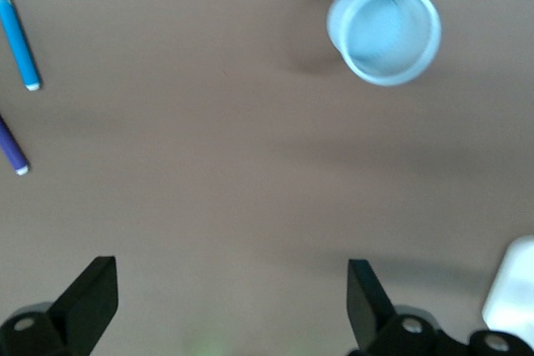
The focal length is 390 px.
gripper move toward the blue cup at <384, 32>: right 0.15 m; up 0.13 m; forward 0.30 m
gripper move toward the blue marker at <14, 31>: left 0.27 m; up 0.13 m; forward 0.30 m
